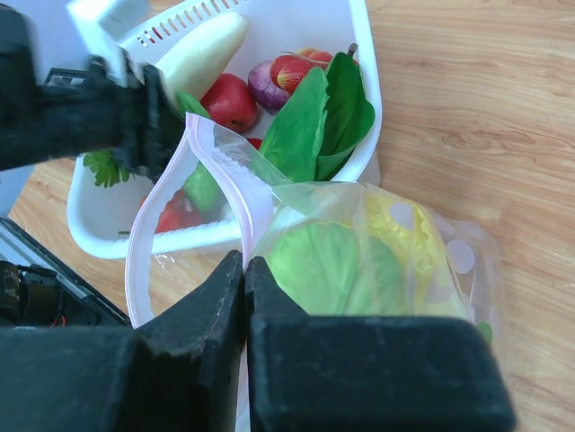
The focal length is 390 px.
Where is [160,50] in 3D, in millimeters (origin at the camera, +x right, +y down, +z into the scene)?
(-158, -205, 466)

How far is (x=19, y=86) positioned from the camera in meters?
0.237

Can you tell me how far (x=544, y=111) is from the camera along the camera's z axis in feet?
1.291

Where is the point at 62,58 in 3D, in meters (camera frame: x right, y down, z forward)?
(-0.450, -0.316, 0.734)

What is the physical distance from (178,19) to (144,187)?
0.211 meters

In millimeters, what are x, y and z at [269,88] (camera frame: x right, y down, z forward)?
(-21, -149, 452)

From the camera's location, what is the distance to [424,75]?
1.493 ft

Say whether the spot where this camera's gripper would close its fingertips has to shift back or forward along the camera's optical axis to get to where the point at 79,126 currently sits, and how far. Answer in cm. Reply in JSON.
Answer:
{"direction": "forward", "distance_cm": 14.5}

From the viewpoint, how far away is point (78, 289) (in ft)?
1.857

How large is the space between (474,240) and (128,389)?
396mm

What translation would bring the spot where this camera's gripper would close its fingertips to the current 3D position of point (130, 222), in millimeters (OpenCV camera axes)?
(-178, -9, 317)

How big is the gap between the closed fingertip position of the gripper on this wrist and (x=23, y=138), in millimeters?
229

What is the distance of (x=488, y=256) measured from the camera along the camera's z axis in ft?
1.225

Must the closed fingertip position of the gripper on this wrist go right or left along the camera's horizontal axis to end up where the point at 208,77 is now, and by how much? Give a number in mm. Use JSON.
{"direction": "left", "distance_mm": 75}

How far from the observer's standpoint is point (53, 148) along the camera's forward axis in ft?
0.950

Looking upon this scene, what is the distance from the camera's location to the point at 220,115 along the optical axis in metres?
0.479

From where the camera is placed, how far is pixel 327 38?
42.9cm

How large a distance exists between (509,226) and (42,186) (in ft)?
2.422

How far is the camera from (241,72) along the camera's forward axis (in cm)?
49.3

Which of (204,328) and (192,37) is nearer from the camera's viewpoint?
(204,328)

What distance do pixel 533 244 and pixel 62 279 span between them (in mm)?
622

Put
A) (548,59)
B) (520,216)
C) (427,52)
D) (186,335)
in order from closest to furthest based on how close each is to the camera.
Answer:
(186,335) → (520,216) → (548,59) → (427,52)

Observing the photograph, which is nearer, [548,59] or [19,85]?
[19,85]

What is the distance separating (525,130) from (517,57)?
3.42 inches

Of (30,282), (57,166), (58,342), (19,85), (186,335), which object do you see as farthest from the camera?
(57,166)

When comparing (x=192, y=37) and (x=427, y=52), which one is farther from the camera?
(x=427, y=52)

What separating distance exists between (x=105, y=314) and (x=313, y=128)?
42.6 centimetres
